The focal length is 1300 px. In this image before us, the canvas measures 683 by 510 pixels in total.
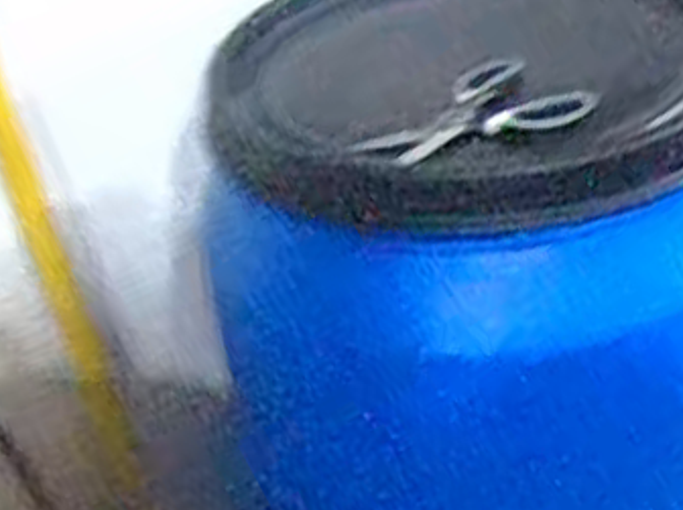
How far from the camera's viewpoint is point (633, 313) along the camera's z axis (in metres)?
1.08

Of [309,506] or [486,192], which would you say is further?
[309,506]

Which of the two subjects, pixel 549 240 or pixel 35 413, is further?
pixel 35 413

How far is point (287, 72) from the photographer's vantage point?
112.8 cm

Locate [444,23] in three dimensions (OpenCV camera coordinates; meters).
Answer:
(0.092, -0.204, 1.164)

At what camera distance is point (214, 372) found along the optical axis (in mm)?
1458

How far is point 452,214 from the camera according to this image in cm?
95.4

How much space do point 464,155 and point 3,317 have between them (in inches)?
20.76

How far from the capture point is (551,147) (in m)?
1.00

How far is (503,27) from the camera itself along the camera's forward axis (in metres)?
1.18

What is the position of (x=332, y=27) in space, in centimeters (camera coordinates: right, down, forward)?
(-0.6, -19.6, 115.3)

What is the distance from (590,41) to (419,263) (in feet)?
1.07

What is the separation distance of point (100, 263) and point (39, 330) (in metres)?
0.09

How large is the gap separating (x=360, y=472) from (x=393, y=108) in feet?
1.07

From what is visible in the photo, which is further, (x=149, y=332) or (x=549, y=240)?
(x=149, y=332)

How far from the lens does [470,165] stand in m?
0.97

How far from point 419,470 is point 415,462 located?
11 millimetres

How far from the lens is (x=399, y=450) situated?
3.812 feet

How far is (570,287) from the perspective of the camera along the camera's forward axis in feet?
3.36

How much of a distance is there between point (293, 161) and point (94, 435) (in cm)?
52.9

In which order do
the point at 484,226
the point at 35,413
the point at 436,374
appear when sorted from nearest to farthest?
the point at 484,226, the point at 436,374, the point at 35,413

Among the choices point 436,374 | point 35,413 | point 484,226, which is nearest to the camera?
point 484,226

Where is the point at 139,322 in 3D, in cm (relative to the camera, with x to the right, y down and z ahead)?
(-20.5, 7.0, 137.1)
